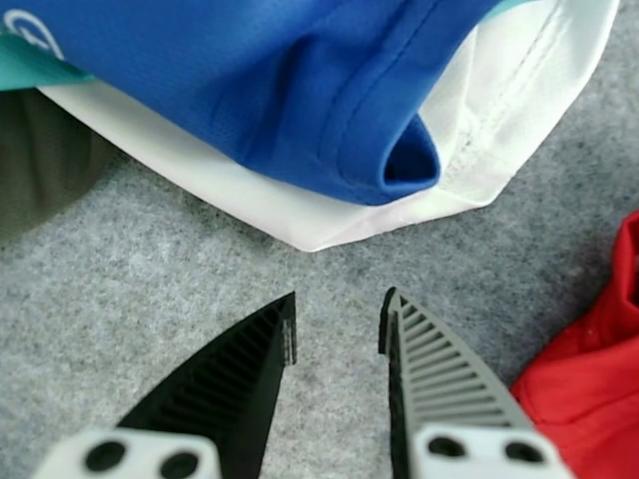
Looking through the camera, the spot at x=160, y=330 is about 13.9 centimetres away.
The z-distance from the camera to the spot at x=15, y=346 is 13.9 centimetres.
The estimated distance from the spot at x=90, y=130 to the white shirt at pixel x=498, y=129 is 10.7 centimetres.
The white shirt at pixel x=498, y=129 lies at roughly 12.0 centimetres from the camera.
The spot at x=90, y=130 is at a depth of 11.9 centimetres.
